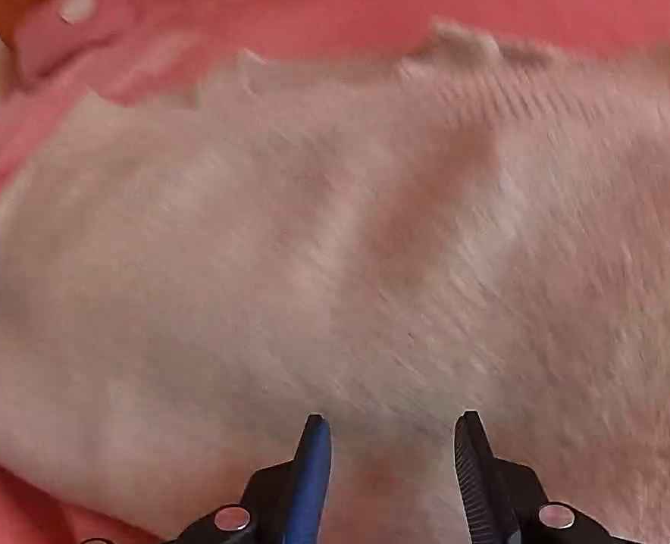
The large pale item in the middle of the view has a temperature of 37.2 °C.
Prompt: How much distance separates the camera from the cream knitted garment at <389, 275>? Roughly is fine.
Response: 157 mm

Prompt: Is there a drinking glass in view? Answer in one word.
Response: No

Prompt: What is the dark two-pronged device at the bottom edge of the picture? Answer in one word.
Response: Gripper

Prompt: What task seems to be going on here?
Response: Handling cloth or clothing

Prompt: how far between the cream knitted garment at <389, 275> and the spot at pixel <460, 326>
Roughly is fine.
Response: 31 mm

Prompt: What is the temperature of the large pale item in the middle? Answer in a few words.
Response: 37.2 °C

